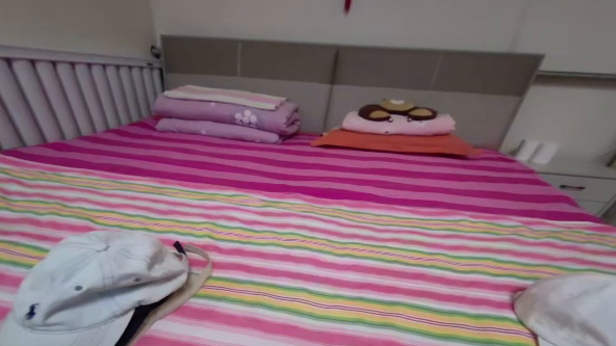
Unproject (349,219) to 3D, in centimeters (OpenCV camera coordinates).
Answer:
(10.5, 15.1, 82.0)

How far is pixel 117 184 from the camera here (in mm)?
972

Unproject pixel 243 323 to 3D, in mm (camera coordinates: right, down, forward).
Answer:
(-91, 278, 406)

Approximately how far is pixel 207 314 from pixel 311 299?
0.167 m

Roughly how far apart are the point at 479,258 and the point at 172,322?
0.605 meters

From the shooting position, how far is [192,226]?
70.7cm

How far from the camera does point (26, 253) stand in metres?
0.538

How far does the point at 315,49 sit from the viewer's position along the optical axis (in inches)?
83.16

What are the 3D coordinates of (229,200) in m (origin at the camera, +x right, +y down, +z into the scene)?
(-0.212, 0.096, 0.897)

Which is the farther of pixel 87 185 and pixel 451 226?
pixel 87 185

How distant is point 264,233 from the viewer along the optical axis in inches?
27.39

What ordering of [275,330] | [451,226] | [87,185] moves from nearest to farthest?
[275,330] < [451,226] < [87,185]

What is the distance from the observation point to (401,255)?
0.637 metres

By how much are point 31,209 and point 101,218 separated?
175 millimetres

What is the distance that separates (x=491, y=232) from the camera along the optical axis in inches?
31.81

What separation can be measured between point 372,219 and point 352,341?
0.484 m

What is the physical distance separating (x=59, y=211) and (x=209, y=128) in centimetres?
113.8

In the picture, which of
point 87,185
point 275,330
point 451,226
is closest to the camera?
point 275,330

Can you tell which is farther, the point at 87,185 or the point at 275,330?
the point at 87,185

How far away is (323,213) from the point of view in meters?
0.844

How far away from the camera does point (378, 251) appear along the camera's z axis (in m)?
0.647

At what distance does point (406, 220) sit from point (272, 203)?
1.175 feet
